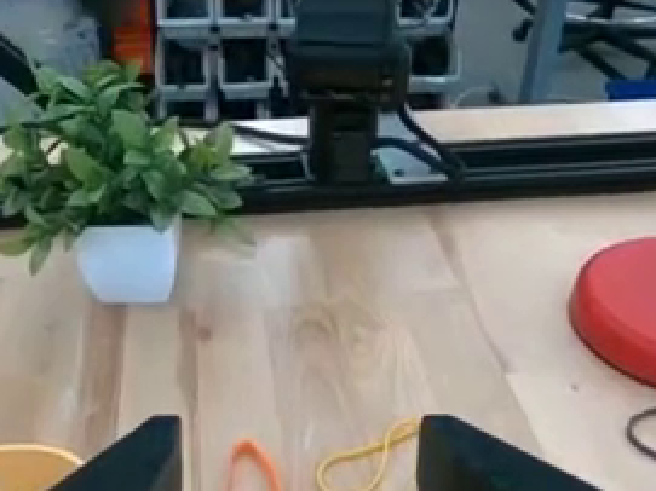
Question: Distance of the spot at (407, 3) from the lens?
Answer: ~215.3 cm.

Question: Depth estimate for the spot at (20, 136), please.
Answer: ~47.8 cm.

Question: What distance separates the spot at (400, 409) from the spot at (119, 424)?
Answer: ~16.2 cm.

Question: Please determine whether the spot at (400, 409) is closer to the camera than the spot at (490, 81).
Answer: Yes.

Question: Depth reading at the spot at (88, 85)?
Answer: ~46.6 cm.

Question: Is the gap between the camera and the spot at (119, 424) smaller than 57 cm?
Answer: Yes.

